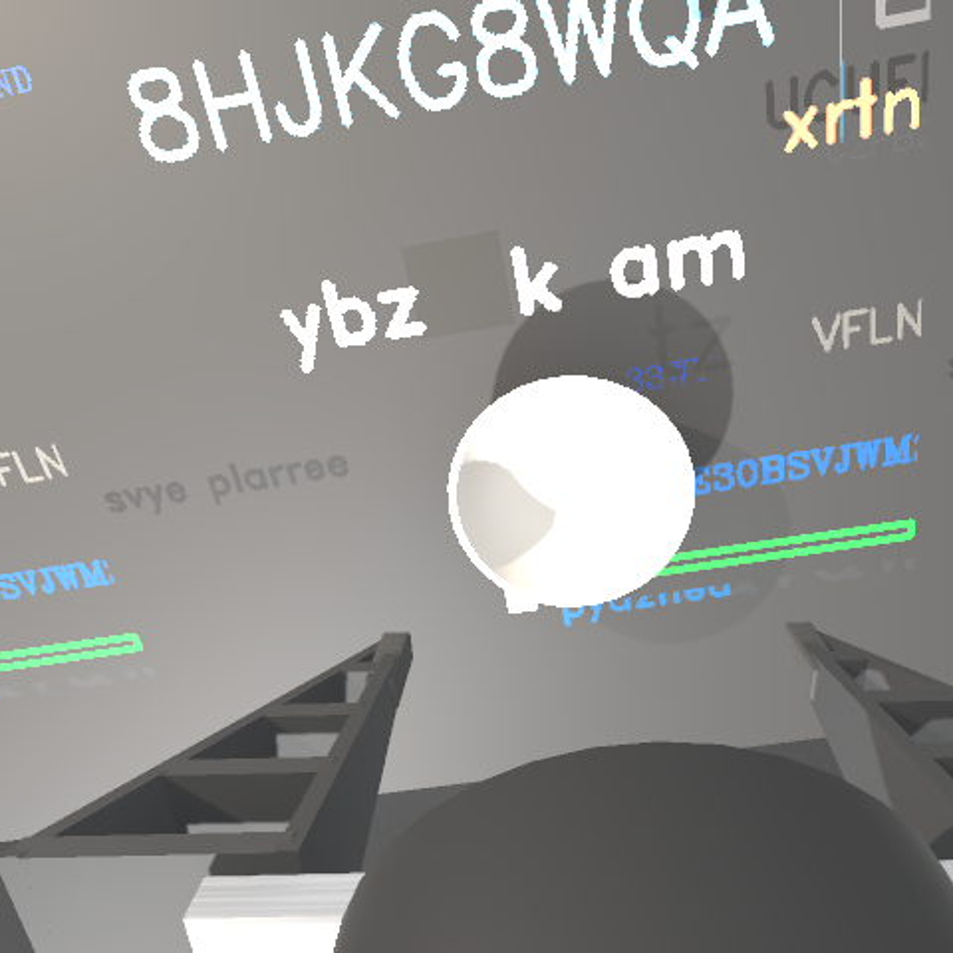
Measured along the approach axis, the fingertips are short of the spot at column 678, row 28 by 131 mm.
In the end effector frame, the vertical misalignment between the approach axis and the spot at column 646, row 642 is 89 mm down.
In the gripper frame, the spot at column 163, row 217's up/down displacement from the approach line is 88 mm up.
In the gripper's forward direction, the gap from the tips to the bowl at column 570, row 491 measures 124 mm.
